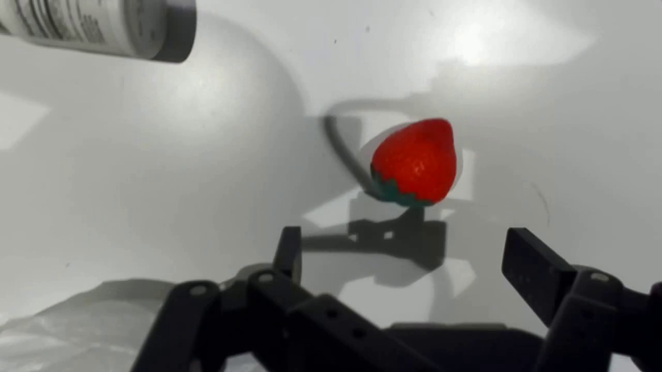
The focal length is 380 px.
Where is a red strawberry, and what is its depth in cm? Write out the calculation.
Location: (415, 160)
Endpoints: (371, 170), (456, 158)
Size in pixels = √((456 − 371)² + (170 − 158)²) = 86 px
True size ≈ 4.4 cm
Distance from the camera = focal length × true size ÷ size in pixels = 380 × 4.4 ÷ 86 = 19.4 cm
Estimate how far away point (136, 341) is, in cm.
22.7
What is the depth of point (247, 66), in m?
0.22
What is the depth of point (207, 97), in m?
0.23
